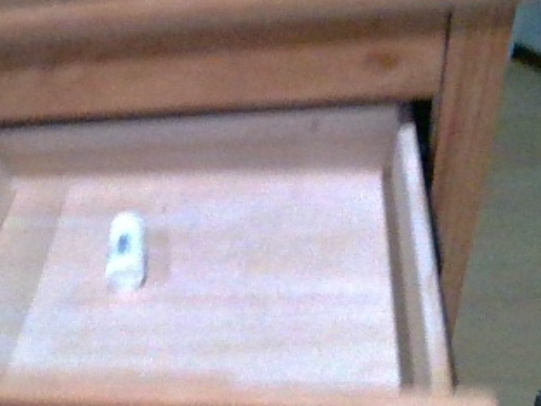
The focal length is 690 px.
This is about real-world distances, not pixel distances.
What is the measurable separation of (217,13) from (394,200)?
175mm

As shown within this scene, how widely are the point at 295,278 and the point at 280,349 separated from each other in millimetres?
61

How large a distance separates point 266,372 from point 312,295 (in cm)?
6.9

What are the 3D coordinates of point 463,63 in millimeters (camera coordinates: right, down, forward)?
(121, -87, 461)

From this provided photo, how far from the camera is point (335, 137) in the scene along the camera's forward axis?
0.532 m

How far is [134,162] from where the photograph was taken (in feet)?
1.814

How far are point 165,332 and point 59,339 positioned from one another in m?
0.074

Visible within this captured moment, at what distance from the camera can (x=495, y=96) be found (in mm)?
477

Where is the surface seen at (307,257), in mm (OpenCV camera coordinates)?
(25, 39, 492)

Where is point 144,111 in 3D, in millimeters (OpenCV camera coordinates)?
(-93, -67, 508)

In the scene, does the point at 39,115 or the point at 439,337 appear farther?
the point at 39,115

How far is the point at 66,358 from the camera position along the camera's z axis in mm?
439

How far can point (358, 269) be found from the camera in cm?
48.1

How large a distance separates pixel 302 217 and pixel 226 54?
5.27 inches

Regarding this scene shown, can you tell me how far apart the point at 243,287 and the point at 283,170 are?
116 mm

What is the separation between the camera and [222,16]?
1.466 feet

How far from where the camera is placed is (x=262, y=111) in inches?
20.41

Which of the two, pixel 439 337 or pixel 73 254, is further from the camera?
pixel 73 254

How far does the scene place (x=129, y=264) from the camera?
1.580 feet

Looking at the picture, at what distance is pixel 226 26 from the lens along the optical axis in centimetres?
45.2

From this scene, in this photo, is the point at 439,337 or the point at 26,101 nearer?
the point at 439,337
